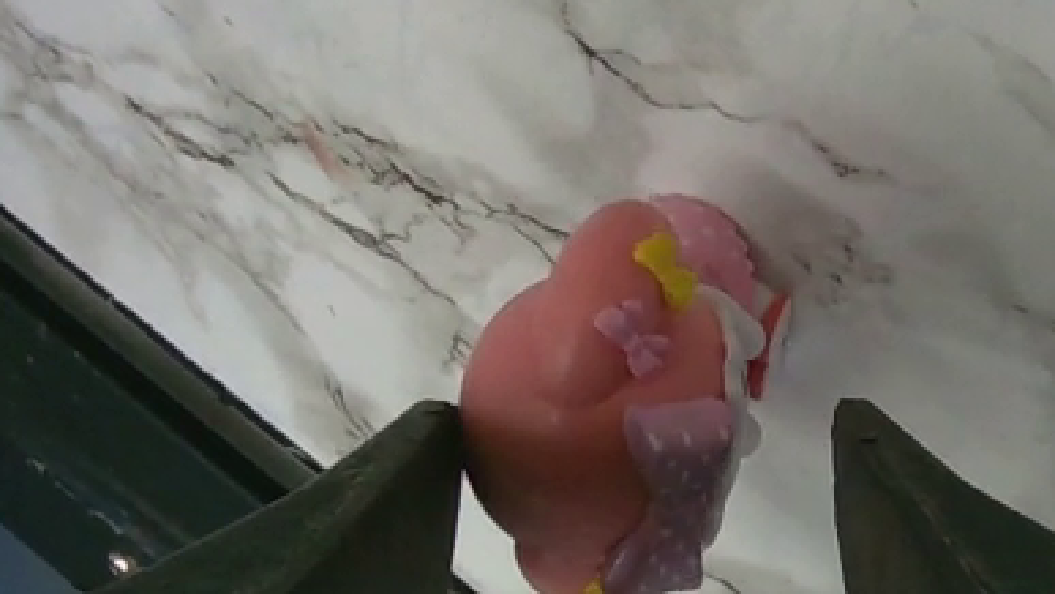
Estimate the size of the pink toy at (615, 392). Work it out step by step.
Real size: about 6.2 cm
Edge pixels: (538, 590), (692, 199)
Size in pixels = sqrt((692 - 538)^2 + (590 - 199)^2) = 420 px
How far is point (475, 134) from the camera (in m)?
0.188
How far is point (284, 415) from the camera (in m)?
0.263
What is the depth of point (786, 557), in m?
0.203
